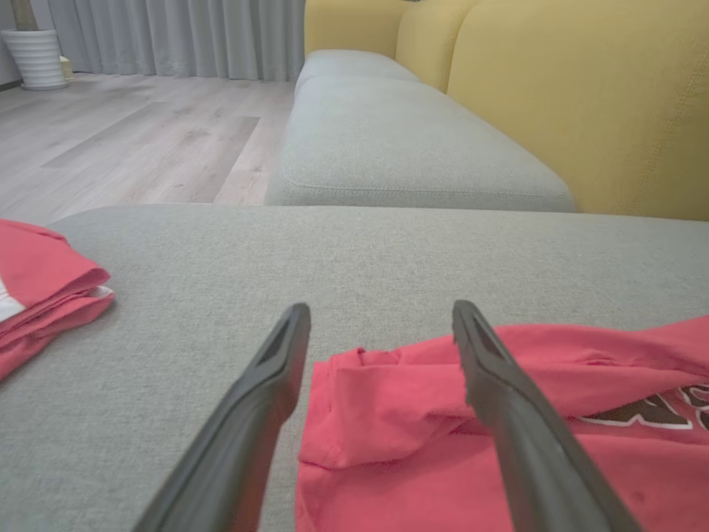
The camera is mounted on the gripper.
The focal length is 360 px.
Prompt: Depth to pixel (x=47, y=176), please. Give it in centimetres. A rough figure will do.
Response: 140 centimetres, roughly.

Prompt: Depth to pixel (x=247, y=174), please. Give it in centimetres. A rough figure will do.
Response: 151 centimetres, roughly.

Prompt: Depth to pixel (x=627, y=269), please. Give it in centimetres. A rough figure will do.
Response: 32 centimetres, roughly.

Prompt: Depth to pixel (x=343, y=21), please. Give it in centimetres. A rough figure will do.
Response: 249 centimetres, roughly.

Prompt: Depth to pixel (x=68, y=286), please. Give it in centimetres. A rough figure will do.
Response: 25 centimetres, roughly.

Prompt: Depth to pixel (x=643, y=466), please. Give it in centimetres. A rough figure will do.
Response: 15 centimetres, roughly.

